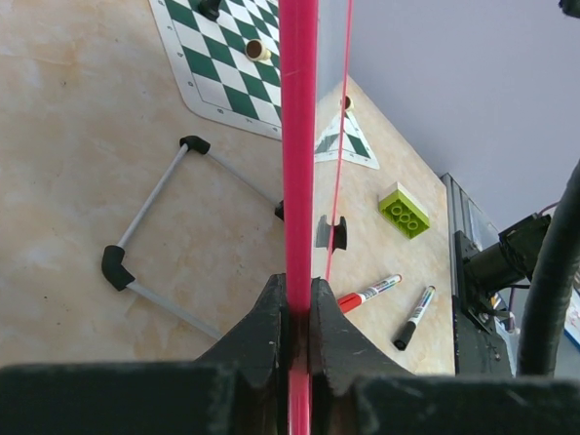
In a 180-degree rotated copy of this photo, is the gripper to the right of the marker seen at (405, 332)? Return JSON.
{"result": "yes"}
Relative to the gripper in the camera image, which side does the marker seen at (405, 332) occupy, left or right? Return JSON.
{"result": "right"}
